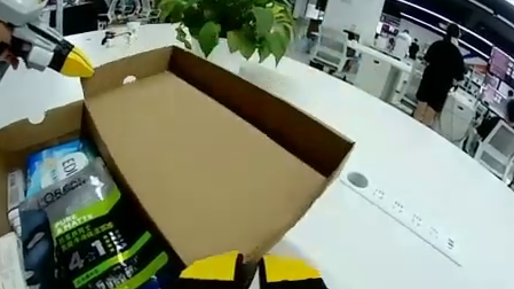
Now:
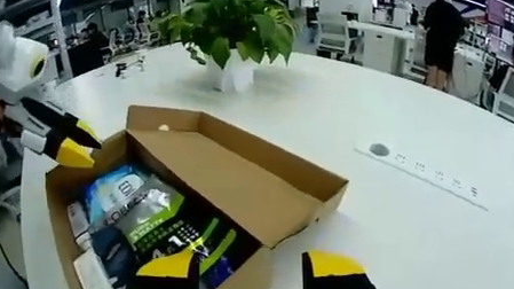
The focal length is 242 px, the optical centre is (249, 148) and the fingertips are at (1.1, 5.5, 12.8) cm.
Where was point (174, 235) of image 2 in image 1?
[98, 240]
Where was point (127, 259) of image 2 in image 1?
[45, 254]
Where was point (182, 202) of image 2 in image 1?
[117, 200]
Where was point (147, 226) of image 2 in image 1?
[73, 220]
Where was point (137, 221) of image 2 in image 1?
[66, 211]
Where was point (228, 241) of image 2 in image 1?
[158, 264]
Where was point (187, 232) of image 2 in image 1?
[114, 239]
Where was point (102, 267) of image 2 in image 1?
[20, 256]
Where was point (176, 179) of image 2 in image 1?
[115, 169]
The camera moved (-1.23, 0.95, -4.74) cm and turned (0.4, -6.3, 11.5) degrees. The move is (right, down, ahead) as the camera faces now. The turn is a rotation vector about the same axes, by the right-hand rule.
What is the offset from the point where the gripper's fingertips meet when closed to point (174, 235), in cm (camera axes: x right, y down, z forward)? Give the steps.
In image 1: (98, 240)
Lens distortion: too large to triangulate
Depth by eye ≈ 20.5 cm
Right of the camera ≈ -6.9 cm
Down from the camera ≈ 8.1 cm
From the fingertips = (right, down, depth) − fingertips = (-6.9, 8.1, 20.5) − (1.1, 5.5, 12.8) = (-8.0, 2.6, 7.7) cm
Between the fingers? no
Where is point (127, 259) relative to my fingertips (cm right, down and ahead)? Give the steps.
In image 1: (45, 254)
Lens distortion: too large to triangulate
Depth by eye ≈ 18.9 cm
Right of the camera ≈ -11.4 cm
Down from the camera ≈ 10.5 cm
From the fingertips = (right, down, depth) − fingertips = (-11.4, 10.5, 18.9) − (1.1, 5.5, 12.8) = (-12.5, 5.0, 6.1) cm
Between the fingers? no
